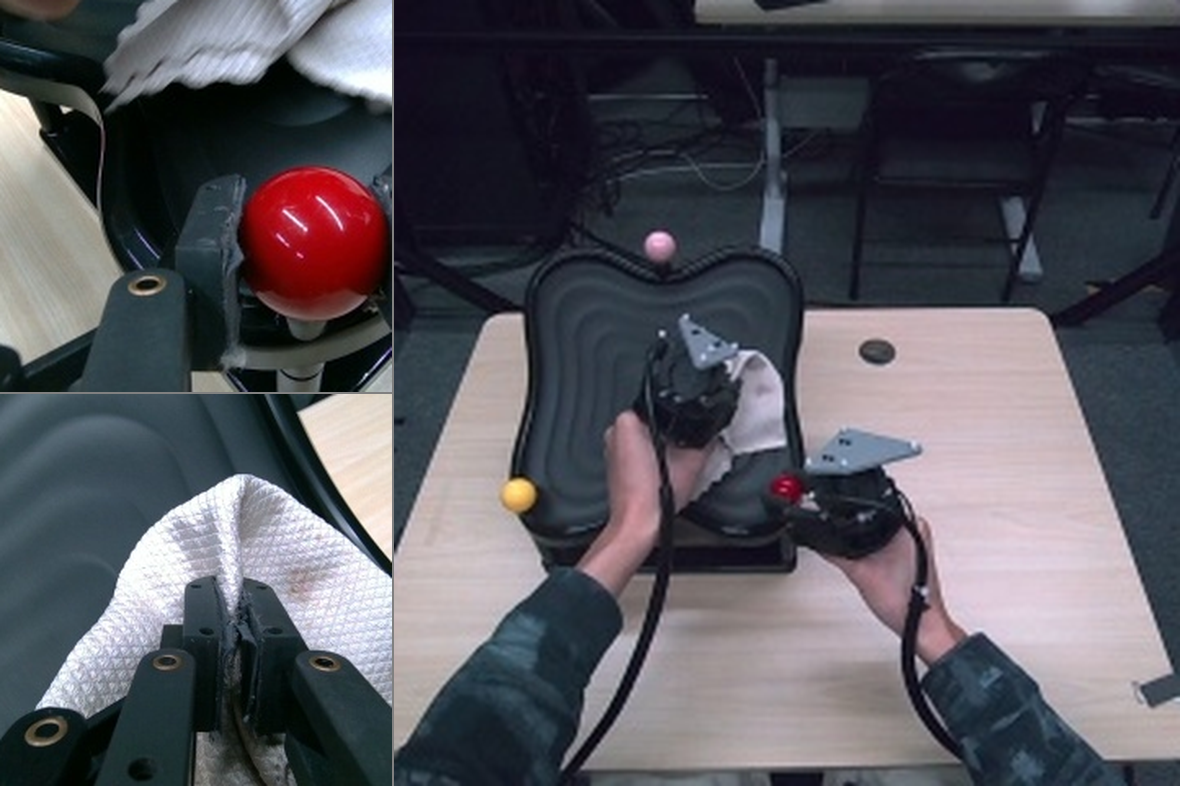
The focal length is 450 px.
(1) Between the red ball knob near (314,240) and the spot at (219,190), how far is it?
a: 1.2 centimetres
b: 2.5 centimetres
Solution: b
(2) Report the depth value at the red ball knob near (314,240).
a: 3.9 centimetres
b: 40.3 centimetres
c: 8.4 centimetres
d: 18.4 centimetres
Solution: c
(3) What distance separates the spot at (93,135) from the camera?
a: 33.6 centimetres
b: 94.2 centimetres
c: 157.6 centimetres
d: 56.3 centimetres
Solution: a
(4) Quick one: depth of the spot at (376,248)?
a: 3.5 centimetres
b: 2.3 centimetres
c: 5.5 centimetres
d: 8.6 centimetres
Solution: d
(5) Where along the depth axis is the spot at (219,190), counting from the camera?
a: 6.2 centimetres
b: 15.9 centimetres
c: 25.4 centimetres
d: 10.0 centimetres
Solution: d
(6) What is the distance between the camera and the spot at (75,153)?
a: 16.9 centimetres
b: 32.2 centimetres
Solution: b
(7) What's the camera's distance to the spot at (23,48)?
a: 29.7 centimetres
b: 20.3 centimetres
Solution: b
